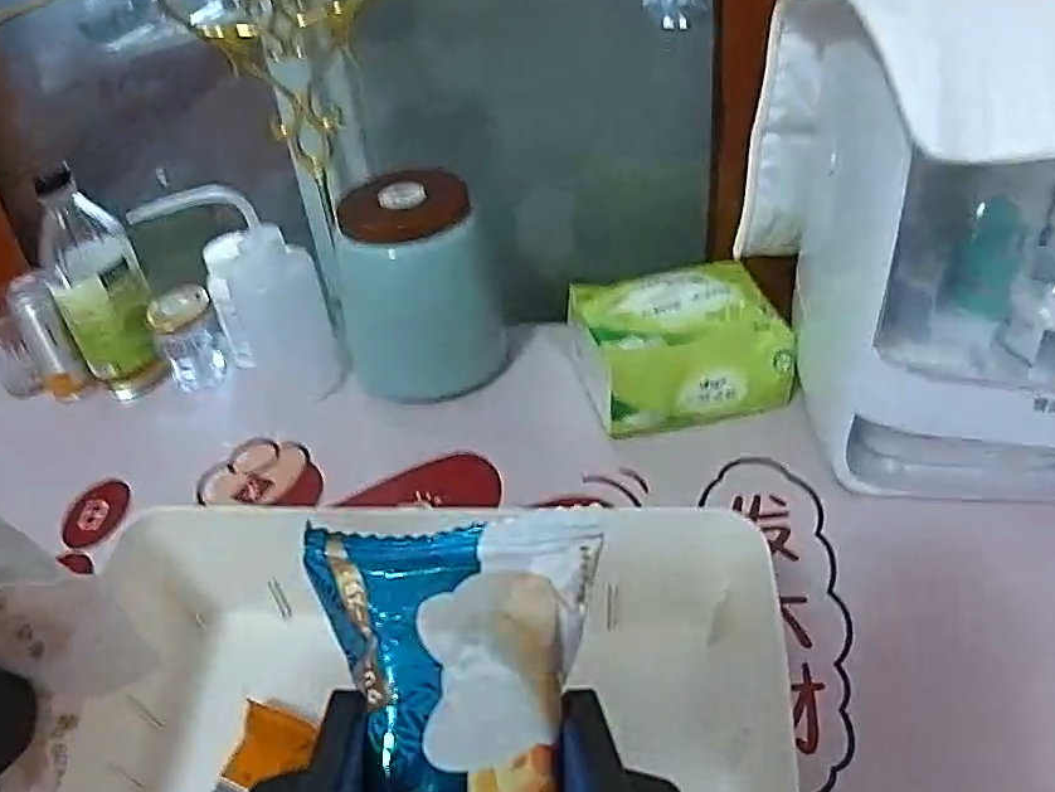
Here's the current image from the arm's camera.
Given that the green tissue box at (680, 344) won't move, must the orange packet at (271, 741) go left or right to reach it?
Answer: right
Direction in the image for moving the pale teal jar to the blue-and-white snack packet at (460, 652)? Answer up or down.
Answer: down
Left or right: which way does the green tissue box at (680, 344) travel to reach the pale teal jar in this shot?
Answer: left
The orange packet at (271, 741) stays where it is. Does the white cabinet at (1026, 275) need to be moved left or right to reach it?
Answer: left
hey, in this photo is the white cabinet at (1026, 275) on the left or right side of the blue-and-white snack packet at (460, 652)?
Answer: right
